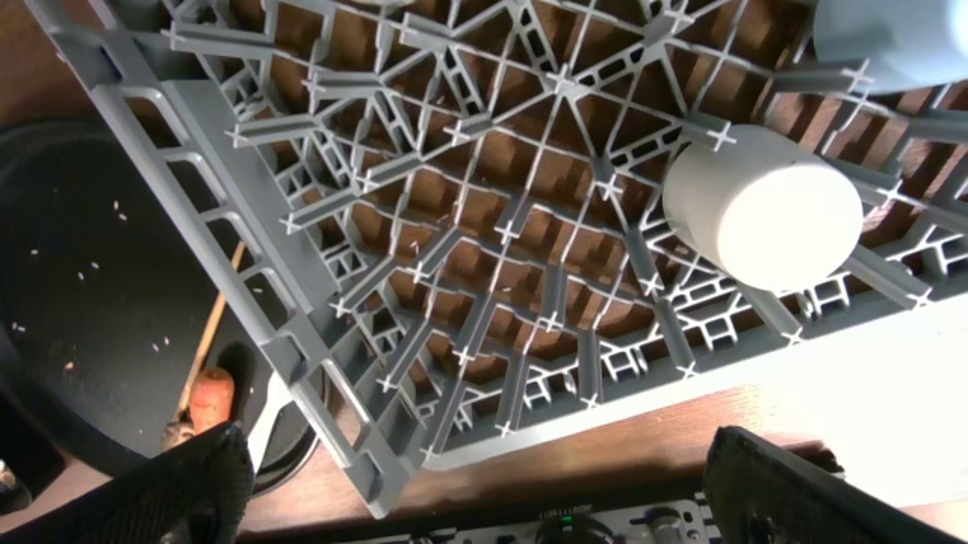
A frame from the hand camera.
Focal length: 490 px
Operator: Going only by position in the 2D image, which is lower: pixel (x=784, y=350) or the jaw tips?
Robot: the jaw tips
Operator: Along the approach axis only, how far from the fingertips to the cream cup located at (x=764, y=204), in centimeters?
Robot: about 12.7 centimeters
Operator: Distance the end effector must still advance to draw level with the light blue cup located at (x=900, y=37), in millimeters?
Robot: about 147 millimeters
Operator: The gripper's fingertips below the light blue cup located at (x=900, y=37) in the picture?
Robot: yes
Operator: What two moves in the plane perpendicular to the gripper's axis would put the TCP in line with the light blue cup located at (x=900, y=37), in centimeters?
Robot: right by 16.9 centimeters / up by 7.6 centimeters
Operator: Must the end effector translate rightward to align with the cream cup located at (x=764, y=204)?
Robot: yes
